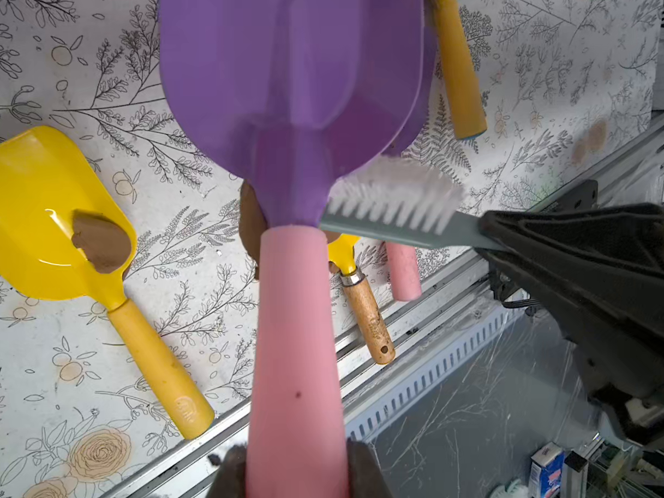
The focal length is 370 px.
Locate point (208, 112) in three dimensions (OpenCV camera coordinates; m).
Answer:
(-0.033, -0.034, 0.095)

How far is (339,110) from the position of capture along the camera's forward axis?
10.3 cm

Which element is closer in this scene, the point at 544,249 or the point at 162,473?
the point at 544,249

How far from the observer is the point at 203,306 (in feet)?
0.852

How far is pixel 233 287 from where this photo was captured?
0.269 meters

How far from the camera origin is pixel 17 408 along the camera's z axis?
0.675 ft

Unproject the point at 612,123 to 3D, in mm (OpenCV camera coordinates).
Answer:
(361, -153, 523)

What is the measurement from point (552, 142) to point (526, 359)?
0.276m

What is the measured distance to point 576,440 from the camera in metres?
0.737

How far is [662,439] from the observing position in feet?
0.545

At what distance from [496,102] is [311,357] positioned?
0.380 m

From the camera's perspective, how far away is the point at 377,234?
0.464 feet

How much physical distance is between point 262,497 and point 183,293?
200mm

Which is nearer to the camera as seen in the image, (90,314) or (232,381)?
(90,314)

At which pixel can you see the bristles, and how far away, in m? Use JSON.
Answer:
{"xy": [392, 198], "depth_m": 0.137}

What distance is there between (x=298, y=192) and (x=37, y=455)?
26.1cm

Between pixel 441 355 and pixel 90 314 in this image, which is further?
pixel 441 355

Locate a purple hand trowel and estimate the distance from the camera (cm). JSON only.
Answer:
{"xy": [289, 35], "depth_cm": 9.9}

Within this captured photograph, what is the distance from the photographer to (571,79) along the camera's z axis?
1.459 feet
